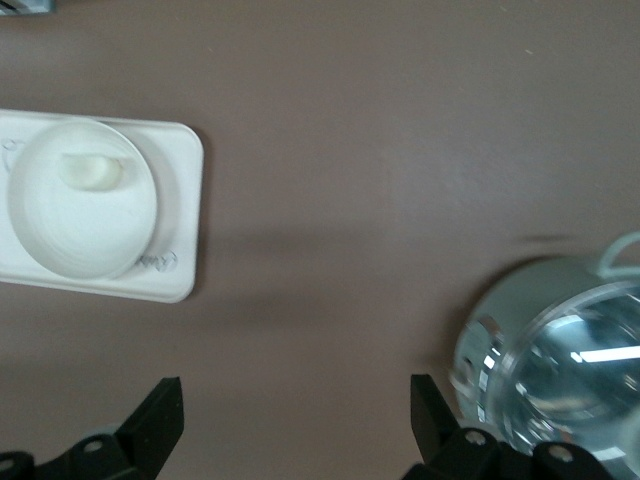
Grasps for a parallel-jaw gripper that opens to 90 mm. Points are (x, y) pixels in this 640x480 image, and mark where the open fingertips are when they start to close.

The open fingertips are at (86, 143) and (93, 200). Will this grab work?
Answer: Yes

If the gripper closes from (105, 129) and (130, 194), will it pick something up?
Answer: No

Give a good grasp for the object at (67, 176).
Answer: [[90, 145], [94, 198]]

